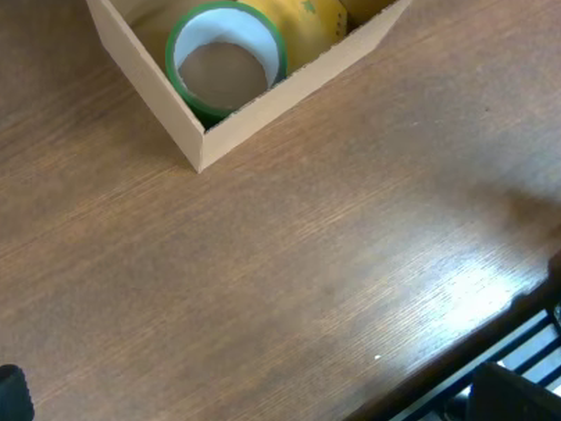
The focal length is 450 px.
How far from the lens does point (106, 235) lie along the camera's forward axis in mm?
344

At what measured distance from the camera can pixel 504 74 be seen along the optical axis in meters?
0.43

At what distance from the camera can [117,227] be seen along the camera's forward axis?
347mm

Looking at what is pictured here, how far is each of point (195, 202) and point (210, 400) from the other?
156 millimetres

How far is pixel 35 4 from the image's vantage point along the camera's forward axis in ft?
1.18

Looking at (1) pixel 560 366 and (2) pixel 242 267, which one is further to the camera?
(1) pixel 560 366

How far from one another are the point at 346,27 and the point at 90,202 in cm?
25.8

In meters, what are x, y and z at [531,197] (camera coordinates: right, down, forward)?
(0.226, -0.011, 0.420)

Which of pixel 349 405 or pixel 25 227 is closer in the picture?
pixel 25 227

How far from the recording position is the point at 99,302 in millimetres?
336

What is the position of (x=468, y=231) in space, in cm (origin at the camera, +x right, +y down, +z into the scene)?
(16.4, 1.9, 40.3)

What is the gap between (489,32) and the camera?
437 mm

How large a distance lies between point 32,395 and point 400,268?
1.002 ft

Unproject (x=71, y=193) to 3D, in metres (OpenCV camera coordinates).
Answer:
(-0.164, -0.013, 0.344)

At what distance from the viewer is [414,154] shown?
40.4 centimetres

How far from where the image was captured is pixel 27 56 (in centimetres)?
35.2

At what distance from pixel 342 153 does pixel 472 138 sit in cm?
12.4

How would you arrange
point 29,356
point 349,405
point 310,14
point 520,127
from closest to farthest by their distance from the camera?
point 29,356 < point 349,405 < point 310,14 < point 520,127

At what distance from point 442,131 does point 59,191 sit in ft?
1.08

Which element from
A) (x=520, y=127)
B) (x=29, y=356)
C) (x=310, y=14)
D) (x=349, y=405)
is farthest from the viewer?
(x=520, y=127)

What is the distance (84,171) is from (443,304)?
1.039ft

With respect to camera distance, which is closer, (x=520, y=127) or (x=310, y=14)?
(x=310, y=14)

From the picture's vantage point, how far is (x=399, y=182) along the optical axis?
398 mm
